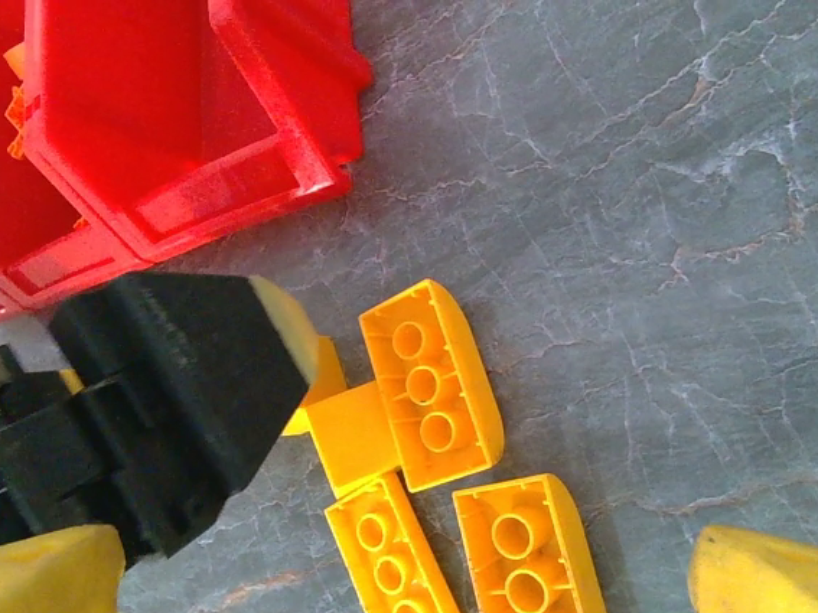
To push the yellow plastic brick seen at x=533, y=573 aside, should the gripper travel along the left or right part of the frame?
Right.
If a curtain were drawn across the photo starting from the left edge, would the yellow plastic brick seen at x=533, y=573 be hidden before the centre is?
No.
